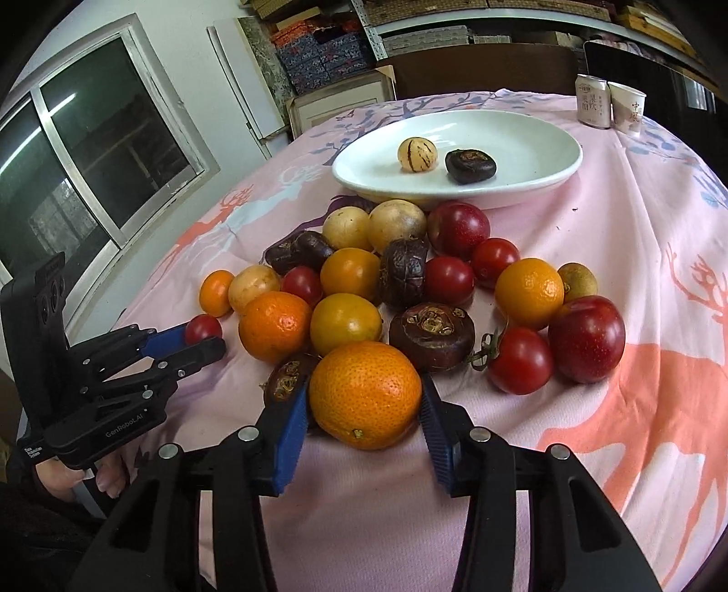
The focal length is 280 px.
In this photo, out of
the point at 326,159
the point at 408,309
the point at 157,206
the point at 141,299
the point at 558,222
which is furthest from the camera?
the point at 157,206

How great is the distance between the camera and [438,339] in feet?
0.40

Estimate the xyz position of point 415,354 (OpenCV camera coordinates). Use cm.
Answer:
(2.2, 2.0, 12.4)

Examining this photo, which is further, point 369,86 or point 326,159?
point 369,86

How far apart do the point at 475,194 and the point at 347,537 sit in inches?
7.74

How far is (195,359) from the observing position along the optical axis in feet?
0.51

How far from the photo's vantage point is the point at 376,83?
980mm

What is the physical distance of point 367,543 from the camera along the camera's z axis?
0.08 meters

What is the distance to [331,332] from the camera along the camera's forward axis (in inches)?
5.36

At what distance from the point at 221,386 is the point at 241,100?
1.58 m

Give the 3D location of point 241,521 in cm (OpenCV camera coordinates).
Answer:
(-2.6, 4.5, 4.2)

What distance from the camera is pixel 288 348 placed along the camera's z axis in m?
0.15

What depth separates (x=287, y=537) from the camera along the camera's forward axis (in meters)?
0.09

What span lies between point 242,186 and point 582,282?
0.54 m

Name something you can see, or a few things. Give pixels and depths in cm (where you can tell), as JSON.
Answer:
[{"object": "window", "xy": [91, 150]}, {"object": "can", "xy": [590, 100]}, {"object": "paper cup", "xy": [630, 107]}, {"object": "white oval plate", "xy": [523, 141], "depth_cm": 24.4}, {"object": "dark brown fruit", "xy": [470, 166], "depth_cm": 20.3}, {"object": "striped yellow fruit", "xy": [417, 155], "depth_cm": 24.0}]

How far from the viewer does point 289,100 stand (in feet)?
4.00

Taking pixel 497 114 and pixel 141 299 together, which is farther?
pixel 141 299

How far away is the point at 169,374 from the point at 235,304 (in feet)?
0.26
